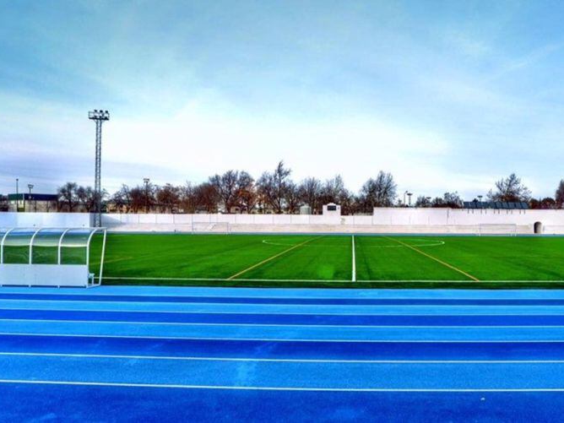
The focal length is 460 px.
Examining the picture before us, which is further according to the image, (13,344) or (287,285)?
(287,285)

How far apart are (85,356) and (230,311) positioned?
11.0 feet

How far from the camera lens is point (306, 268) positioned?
57.4 ft

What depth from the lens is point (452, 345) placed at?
23.0ft

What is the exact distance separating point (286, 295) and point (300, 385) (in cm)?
590

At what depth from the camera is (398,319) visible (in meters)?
8.82

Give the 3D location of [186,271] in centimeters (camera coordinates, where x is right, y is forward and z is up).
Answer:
(-333, 1685, -214)

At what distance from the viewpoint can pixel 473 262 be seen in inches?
761

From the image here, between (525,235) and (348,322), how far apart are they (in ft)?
160

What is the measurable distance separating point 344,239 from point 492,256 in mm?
18412

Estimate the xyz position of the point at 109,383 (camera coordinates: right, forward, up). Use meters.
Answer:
(-2.11, 6.01, -2.14)

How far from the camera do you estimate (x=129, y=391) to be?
5739mm

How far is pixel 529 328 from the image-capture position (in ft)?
25.8

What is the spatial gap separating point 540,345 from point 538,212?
2193 inches

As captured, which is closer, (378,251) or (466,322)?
(466,322)

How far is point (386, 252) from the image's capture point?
24664 mm

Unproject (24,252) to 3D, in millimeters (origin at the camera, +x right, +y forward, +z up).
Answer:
(-7002, 13659, -1146)

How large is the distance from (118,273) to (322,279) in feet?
23.3

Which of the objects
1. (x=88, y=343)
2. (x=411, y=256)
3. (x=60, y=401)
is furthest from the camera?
(x=411, y=256)

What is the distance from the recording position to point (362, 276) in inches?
589

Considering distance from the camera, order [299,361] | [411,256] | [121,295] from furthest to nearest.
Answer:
[411,256]
[121,295]
[299,361]

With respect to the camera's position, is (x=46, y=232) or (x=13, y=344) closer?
(x=13, y=344)

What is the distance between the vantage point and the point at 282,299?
11158mm
